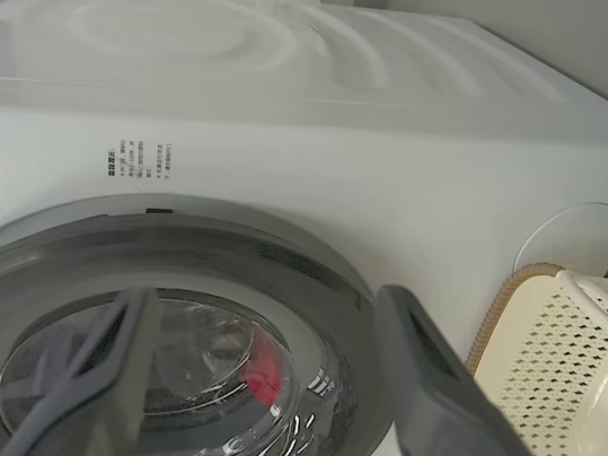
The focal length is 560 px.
- Please compare the spot at 206,11 and the spot at 483,317 and say which is nearer to the camera. Format: JSON
- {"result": "spot at 483,317"}
- From where the camera stands, is the spot at 84,204 or the spot at 547,33 closer? Format: JSON
- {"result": "spot at 84,204"}
- So which is further, the spot at 220,255 or the spot at 525,163? Format: JSON
- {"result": "spot at 525,163"}
- Measure the spot at 206,11 to the spot at 220,255, straight line. Give it in cm. No need to be exact. Format: JSON
- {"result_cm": 40}
- Checking: how far is the spot at 243,282 from my camera right now (cm)? No need to be exact. Format: JSON
- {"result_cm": 44}
